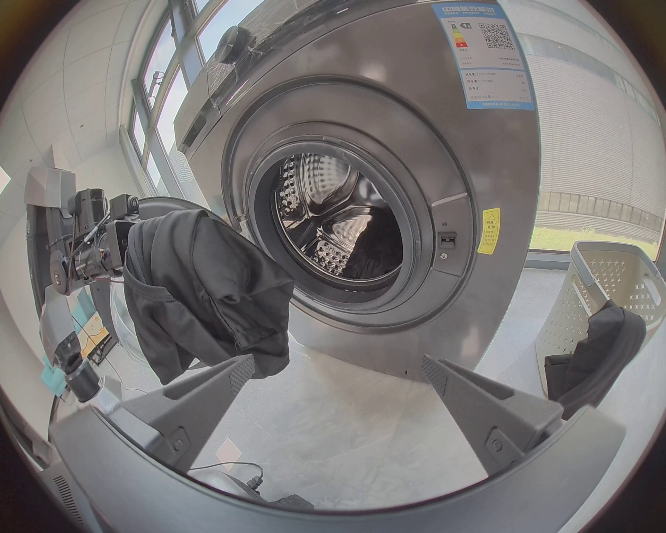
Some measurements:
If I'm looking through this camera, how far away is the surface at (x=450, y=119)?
11.4 centimetres
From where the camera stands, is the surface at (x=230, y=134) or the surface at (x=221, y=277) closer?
the surface at (x=221, y=277)
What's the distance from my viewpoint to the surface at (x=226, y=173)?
29.1 centimetres
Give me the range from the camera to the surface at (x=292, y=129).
19.3 centimetres
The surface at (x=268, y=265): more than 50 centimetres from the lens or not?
no
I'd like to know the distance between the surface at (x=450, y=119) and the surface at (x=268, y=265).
25.5 centimetres
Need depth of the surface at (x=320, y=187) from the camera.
55.8 centimetres
